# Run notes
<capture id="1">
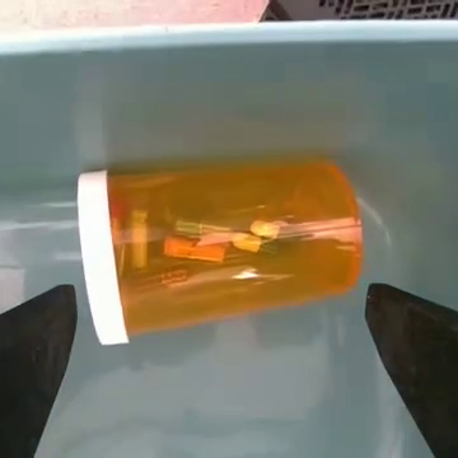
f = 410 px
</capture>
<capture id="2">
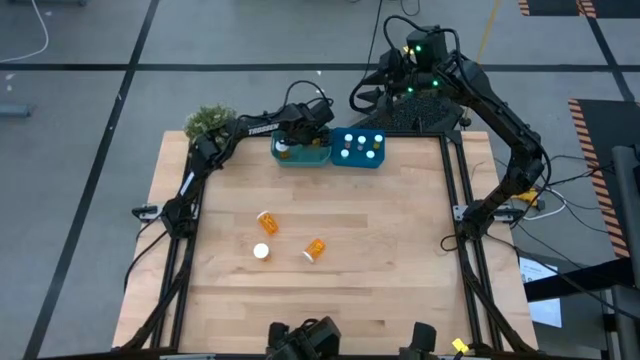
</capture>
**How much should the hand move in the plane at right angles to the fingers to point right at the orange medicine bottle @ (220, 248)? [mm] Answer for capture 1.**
2 millimeters to the left, 17 millimeters up

